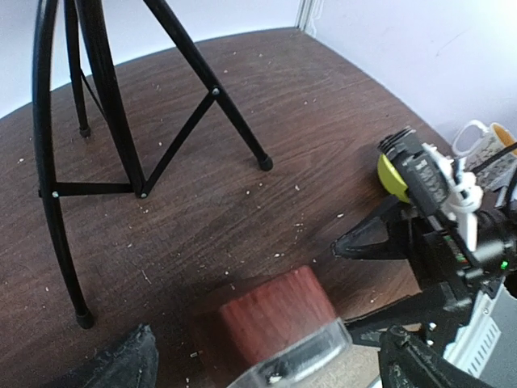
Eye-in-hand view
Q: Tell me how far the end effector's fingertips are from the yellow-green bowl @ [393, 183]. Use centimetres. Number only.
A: 32.3
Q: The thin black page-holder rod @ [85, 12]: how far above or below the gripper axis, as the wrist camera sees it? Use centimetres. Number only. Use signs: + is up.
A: 15.1
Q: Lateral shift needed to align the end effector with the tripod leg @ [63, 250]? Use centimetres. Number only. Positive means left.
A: 16.2
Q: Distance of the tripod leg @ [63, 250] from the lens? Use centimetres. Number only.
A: 17.2
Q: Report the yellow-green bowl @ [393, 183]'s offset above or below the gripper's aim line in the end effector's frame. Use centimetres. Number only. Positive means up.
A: -3.4
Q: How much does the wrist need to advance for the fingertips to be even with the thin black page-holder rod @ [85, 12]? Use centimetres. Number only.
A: 10.1
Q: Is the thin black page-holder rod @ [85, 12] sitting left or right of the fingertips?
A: left
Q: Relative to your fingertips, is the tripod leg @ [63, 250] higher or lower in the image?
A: higher
